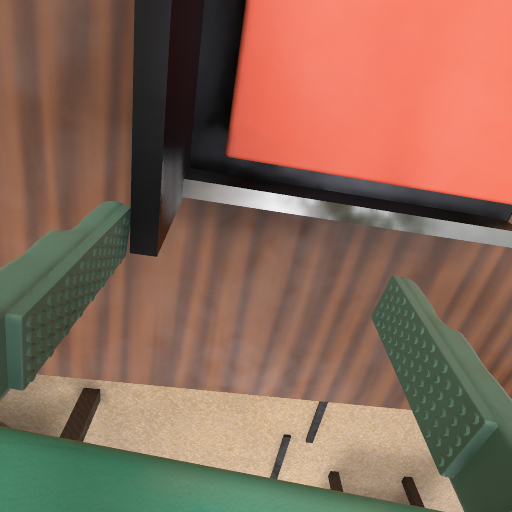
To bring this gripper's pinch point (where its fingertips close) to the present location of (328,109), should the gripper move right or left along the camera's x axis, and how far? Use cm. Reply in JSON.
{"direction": "right", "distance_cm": 2.7}

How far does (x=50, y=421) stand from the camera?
1.442m

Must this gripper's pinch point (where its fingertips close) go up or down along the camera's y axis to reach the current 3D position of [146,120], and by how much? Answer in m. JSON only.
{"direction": "up", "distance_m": 0.047}

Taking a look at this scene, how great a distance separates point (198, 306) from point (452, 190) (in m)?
0.182

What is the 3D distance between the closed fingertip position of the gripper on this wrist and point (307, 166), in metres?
0.046

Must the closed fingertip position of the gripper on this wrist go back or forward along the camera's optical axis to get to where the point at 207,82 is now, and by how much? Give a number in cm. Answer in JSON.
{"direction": "forward", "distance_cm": 4.4}

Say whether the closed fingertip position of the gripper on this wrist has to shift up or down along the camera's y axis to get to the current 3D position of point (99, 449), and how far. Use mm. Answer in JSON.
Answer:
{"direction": "down", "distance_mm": 19}

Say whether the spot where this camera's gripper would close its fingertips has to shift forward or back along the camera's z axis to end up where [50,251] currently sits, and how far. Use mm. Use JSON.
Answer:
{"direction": "back", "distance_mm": 51}

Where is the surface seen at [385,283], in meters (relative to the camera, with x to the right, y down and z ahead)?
(0.095, 0.020, 0.266)

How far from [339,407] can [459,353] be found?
4.935 ft

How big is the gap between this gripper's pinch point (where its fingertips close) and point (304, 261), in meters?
0.114

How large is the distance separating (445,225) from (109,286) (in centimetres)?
22.2

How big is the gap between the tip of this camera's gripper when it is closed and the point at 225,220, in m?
0.099

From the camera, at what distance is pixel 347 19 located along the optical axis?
127mm

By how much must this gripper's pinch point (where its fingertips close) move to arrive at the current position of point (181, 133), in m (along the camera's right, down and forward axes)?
(-0.034, -0.057, 0.011)

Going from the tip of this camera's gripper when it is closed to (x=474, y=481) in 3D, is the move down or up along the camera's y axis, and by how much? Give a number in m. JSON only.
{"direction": "down", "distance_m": 0.051}

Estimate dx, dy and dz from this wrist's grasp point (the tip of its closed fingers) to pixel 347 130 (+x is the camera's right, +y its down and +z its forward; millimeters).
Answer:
(35, -54, -2)

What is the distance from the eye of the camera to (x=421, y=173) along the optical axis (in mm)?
154

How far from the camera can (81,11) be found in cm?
18.4

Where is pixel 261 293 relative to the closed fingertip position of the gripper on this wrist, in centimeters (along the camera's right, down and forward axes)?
(0.2, 2.4, 12.0)
